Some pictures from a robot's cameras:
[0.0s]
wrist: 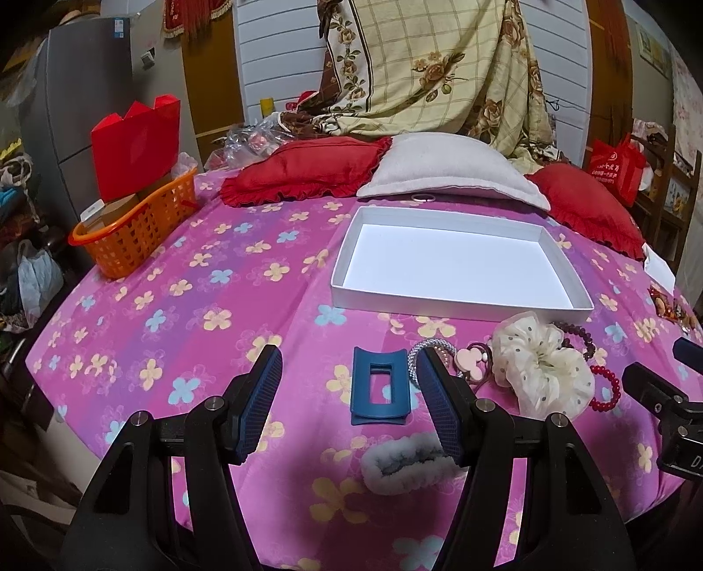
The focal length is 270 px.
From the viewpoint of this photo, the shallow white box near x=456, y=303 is 26.8 centimeters away.
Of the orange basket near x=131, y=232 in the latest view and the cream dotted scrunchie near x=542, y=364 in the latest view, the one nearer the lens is the cream dotted scrunchie.
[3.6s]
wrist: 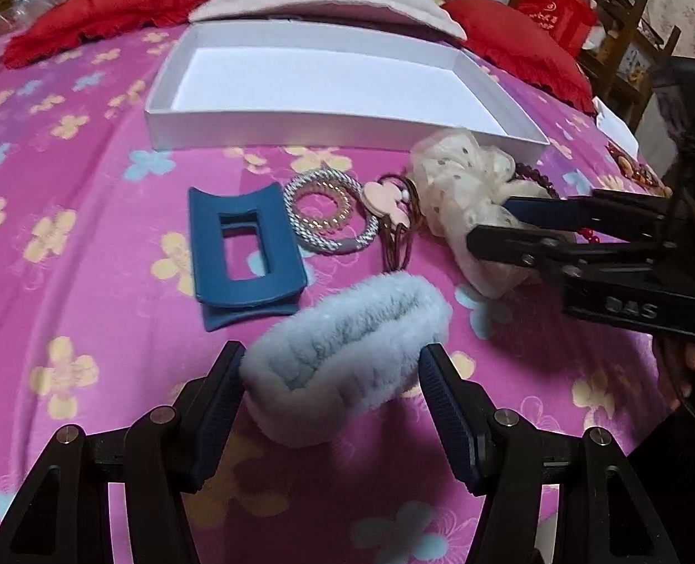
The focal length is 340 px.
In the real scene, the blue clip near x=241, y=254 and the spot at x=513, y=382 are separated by 16.1 centimeters, point to point.
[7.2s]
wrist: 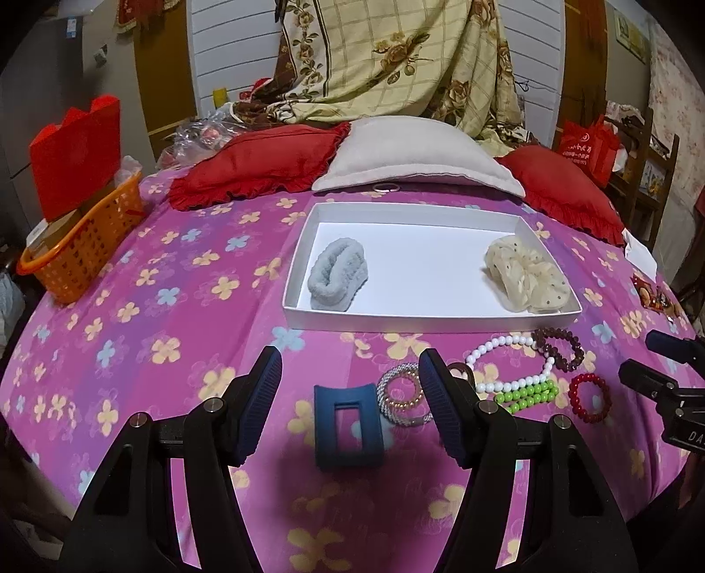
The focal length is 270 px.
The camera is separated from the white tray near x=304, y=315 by 25.0 centimeters.
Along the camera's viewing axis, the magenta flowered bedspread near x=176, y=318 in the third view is 28.0 centimeters out.
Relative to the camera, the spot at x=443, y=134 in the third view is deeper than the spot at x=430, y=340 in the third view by 21.9 centimeters.
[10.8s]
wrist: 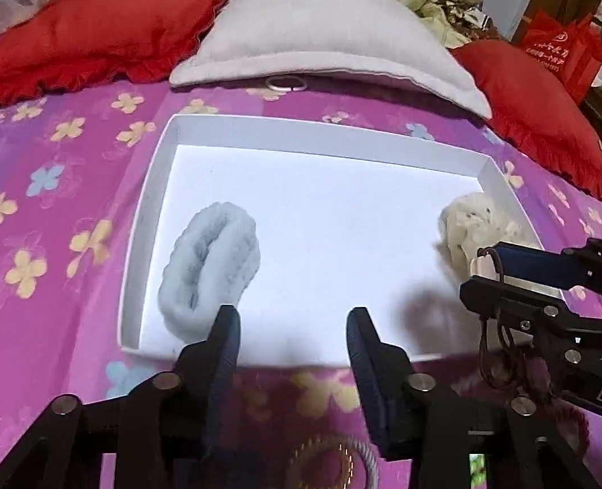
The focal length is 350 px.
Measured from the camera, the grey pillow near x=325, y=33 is 35.4 centimeters away.
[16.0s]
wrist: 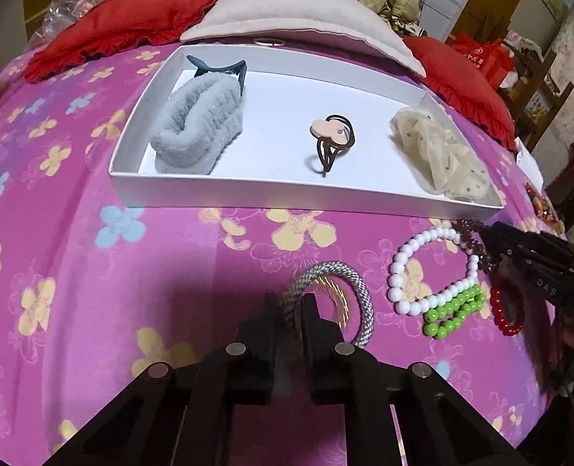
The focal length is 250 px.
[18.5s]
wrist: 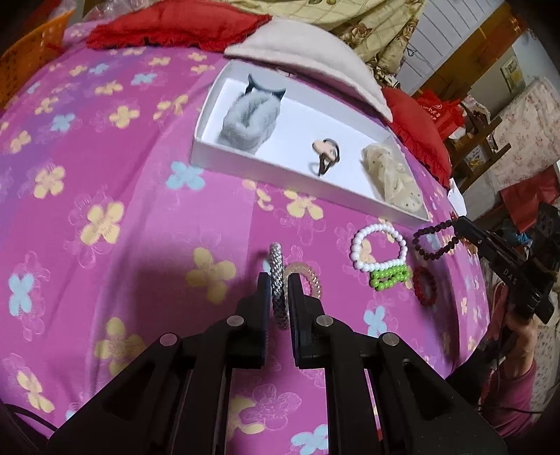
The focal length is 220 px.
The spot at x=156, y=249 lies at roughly 13.8 centimeters from the camera.
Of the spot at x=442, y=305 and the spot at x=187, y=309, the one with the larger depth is the spot at x=442, y=305.
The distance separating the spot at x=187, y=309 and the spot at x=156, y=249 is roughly 4.8 centimeters.
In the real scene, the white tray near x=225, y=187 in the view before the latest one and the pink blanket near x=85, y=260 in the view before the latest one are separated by 9.9 centimeters, point to point.
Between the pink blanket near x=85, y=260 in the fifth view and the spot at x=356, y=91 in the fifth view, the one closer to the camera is the pink blanket near x=85, y=260 in the fifth view.
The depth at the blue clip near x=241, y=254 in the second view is 17.2 centimeters.
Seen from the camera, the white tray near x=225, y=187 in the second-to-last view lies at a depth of 13.5 centimeters.
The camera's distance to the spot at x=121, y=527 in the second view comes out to 9.1 centimeters.
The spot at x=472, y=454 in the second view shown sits 7.0 centimeters from the camera.
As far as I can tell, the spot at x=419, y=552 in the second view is 11.3 centimeters from the camera.
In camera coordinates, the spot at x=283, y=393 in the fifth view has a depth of 11.0 centimeters.
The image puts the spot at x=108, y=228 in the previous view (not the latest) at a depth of 13.0 centimeters.
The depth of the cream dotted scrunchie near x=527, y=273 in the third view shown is 27.6 centimeters.
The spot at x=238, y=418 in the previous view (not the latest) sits 9.9 centimeters from the camera.
